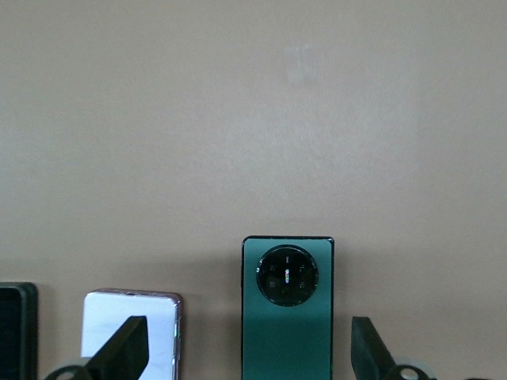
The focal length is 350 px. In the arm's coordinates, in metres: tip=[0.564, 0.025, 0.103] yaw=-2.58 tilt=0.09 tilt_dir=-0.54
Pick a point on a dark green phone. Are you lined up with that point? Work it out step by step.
Dark green phone: pixel (285, 270)
Spot straight below the gripper: (262, 278)
Error right in the image ≈ 0.017 m
Error up in the image ≈ 0.006 m
Image right, in the arm's axes = (cos(yaw), sin(yaw)) = (cos(-2.58), sin(-2.58)) = (-0.846, -0.533)
Image up, in the arm's axes = (-sin(yaw), cos(yaw)) = (0.533, -0.846)
Move = error right · image right + error up · image up = 0.017 · (-0.846, -0.533) + 0.006 · (0.533, -0.846) = (-0.011, -0.014) m
New position = tip + move = (0.564, 0.025) + (-0.011, -0.014) = (0.553, 0.011) m
Length of the move = √((-0.011)² + (-0.014)²) = 0.018 m
Lined up (within 0.02 m)? 0.018 < 0.02, so yes
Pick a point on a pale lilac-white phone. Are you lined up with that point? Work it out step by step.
Pale lilac-white phone: pixel (107, 306)
Spot straight below the gripper: (262, 278)
Error right in the image ≈ -0.121 m
Error up in the image ≈ -0.023 m
Image right, in the arm's axes = (cos(yaw), sin(yaw)) = (cos(-2.58), sin(-2.58)) = (-0.846, -0.533)
Image up, in the arm's axes = (-sin(yaw), cos(yaw)) = (0.533, -0.846)
Move = error right · image right + error up · image up = -0.121 · (-0.846, -0.533) + (-0.023) · (0.533, -0.846) = (0.090, 0.084) m
New position = tip + move = (0.564, 0.025) + (0.090, 0.084) = (0.654, 0.109) m
Length of the move = √(0.090² + 0.084²) = 0.123 m
Lined up (within 0.02 m)? 0.123 ≥ 0.02, so no
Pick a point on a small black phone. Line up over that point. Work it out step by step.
Small black phone: pixel (11, 302)
Spot straight below the gripper: (262, 278)
Error right in the image ≈ -0.198 m
Error up in the image ≈ -0.020 m
Image right, in the arm's axes = (cos(yaw), sin(yaw)) = (cos(-2.58), sin(-2.58)) = (-0.846, -0.533)
Image up, in the arm's axes = (-sin(yaw), cos(yaw)) = (0.533, -0.846)
Move = error right · image right + error up · image up = -0.198 · (-0.846, -0.533) + (-0.020) · (0.533, -0.846) = (0.157, 0.122) m
New position = tip + move = (0.564, 0.025) + (0.157, 0.122) = (0.721, 0.147) m
Length of the move = √(0.157² + 0.122²) = 0.199 m
Lined up to begin with (within 0.02 m)? 0.199 ≥ 0.02, so no
